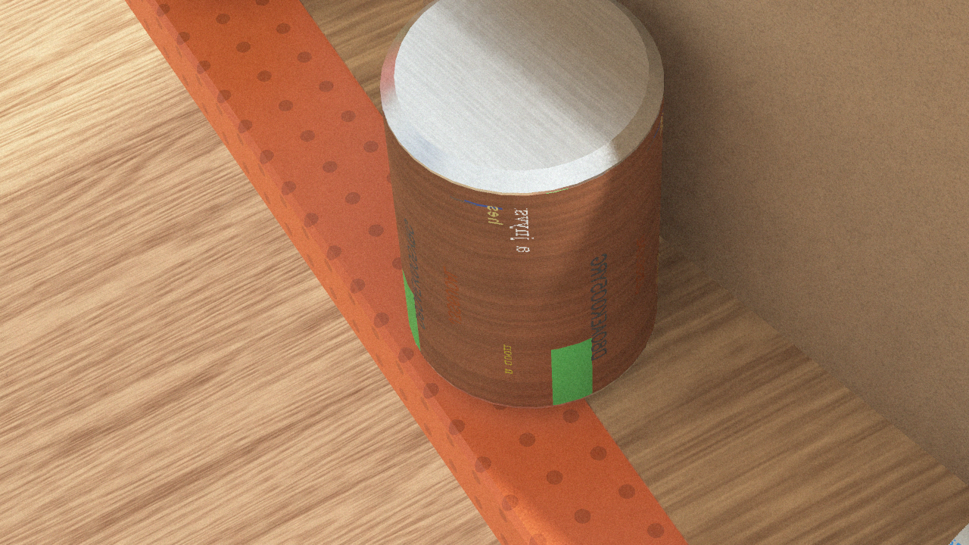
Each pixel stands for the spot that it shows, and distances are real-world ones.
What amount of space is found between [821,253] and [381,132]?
0.539 feet

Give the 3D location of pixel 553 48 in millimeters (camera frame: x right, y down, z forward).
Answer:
(18, -58, 588)

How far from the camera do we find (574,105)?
0.577 metres

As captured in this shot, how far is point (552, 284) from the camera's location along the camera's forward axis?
60.0cm

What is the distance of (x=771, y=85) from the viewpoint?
1.925ft

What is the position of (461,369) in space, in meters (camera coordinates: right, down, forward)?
(-0.007, 0.027, 0.643)

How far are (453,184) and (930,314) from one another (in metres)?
0.131

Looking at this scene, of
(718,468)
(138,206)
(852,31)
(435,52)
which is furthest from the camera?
(138,206)

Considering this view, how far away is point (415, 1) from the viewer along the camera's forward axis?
748mm

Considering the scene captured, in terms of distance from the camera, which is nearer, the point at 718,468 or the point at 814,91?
the point at 814,91

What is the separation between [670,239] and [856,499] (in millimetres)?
102

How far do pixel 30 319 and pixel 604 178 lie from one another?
1.221 metres

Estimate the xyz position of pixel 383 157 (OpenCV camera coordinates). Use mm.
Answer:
(-32, -36, 712)

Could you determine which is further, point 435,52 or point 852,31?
point 435,52

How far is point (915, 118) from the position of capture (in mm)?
545

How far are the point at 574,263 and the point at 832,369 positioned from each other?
0.333 ft

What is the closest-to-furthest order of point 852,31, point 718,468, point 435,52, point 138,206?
point 852,31
point 435,52
point 718,468
point 138,206

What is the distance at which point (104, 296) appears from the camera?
68.54 inches

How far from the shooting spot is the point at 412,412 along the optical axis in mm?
686

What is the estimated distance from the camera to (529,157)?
1.863 ft

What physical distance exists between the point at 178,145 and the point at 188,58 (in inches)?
43.04

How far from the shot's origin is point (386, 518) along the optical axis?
5.305ft

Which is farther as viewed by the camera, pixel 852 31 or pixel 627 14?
pixel 627 14
